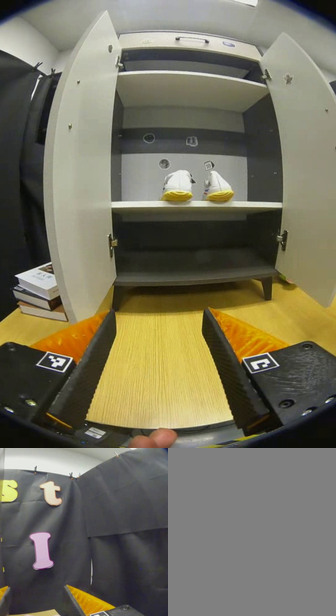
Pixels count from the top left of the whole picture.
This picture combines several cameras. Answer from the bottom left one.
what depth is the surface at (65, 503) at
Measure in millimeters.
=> 1004 mm
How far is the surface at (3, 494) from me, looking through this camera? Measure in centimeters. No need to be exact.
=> 70 cm
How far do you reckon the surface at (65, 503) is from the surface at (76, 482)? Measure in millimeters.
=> 348 mm
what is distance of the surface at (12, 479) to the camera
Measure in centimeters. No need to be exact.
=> 77 cm
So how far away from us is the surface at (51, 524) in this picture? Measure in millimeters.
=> 882 mm
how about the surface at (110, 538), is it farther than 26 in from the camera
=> yes
